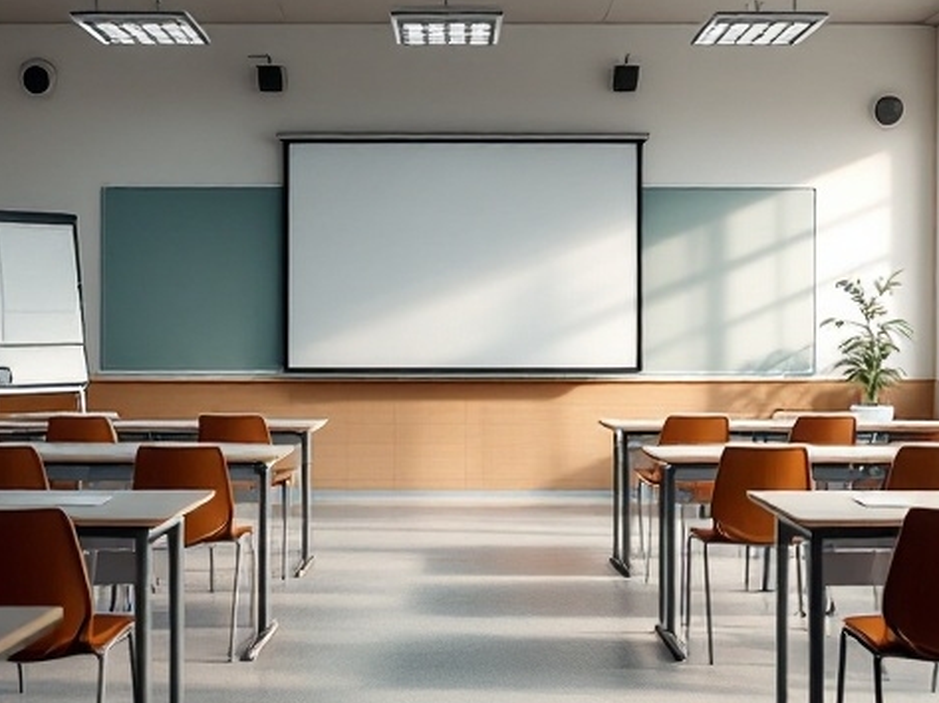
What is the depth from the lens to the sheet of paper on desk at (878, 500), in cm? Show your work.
Edge pixels: (852, 500), (910, 502)
Actual size parallel to the image plane ≈ 17.4 cm
Apparent size = √((910 − 852)² + (502 − 500)²) = 58 px
Focal length ≈ 1400 px
Depth = focal length × actual size ÷ apparent size = 1400 × 17.4 ÷ 58 = 420.0 cm
